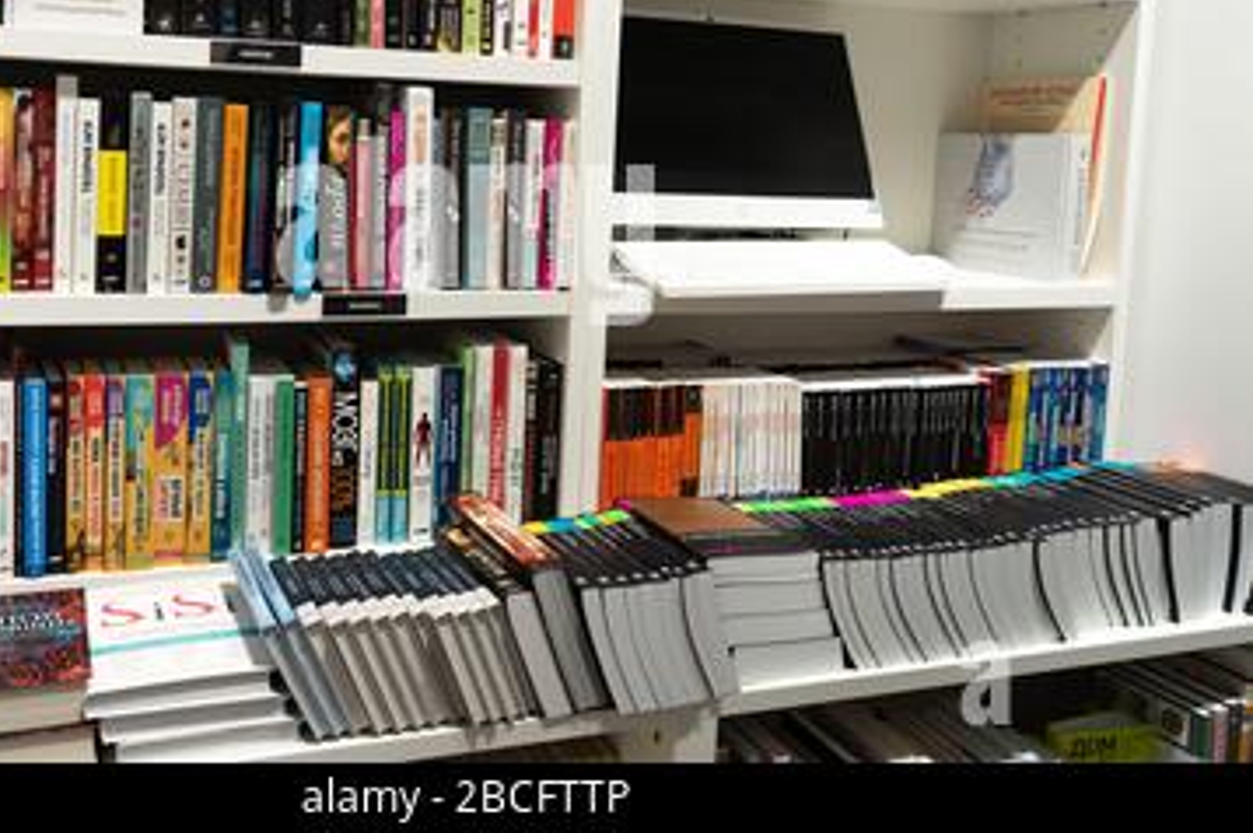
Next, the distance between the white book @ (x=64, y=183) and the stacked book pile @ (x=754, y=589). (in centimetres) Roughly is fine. 76
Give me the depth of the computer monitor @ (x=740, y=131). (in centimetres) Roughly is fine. 193
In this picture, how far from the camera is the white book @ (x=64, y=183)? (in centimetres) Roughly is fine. 152
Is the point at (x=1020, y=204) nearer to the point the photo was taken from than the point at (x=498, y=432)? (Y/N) N.
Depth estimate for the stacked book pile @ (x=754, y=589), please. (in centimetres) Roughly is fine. 158
